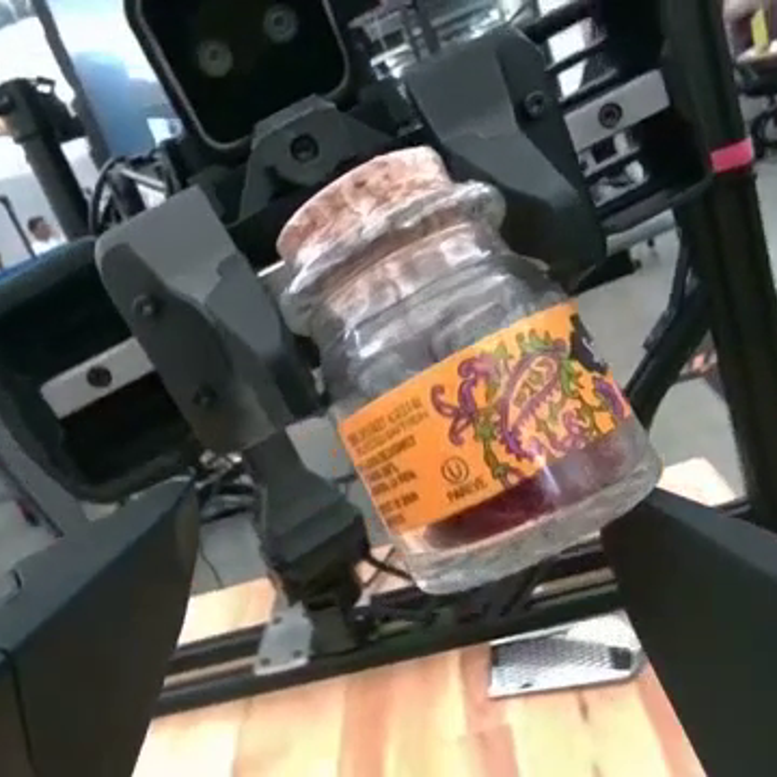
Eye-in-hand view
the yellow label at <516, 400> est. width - 1.9 centimeters
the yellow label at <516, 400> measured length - 3.8 centimeters
